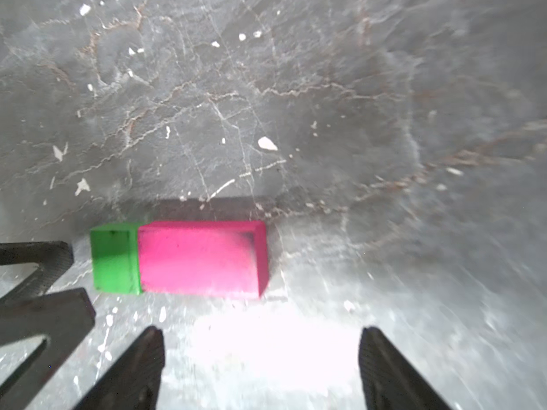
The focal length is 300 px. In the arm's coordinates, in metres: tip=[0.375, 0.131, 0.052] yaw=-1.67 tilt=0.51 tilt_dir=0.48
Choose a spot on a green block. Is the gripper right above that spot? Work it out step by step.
Green block: pixel (115, 237)
Where the gripper would land: (294, 286)
Offset right in the image ≈ -0.085 m
Offset up in the image ≈ 0.019 m
Image right, in the arm's axes = (cos(yaw), sin(yaw)) = (cos(-1.67), sin(-1.67)) = (-0.099, -0.995)
Image up, in the arm's axes = (-sin(yaw), cos(yaw)) = (0.995, -0.099)
Move = offset right * image right + offset up * image up = -0.085 * (-0.099, -0.995) + 0.019 * (0.995, -0.099) = (0.027, 0.083) m
Target = tip + move = (0.375, 0.131) + (0.027, 0.083) = (0.402, 0.214) m
Distance to move = sqrt(0.027^2 + 0.083^2) = 0.087 m
Lined up (within 0.02 m)? 0.087 >= 0.02, so no
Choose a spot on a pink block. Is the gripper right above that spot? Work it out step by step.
Pink block: pixel (197, 257)
Where the gripper would land: (294, 286)
Offset right in the image ≈ -0.041 m
Offset up in the image ≈ 0.014 m
Image right, in the arm's axes = (cos(yaw), sin(yaw)) = (cos(-1.67), sin(-1.67)) = (-0.099, -0.995)
Image up, in the arm's axes = (-sin(yaw), cos(yaw)) = (0.995, -0.099)
Move = offset right * image right + offset up * image up = -0.041 * (-0.099, -0.995) + 0.014 * (0.995, -0.099) = (0.018, 0.039) m
Target = tip + move = (0.375, 0.131) + (0.018, 0.039) = (0.393, 0.170) m
Distance to move = sqrt(0.018^2 + 0.039^2) = 0.043 m
Lined up (within 0.02 m)? 0.043 >= 0.02, so no
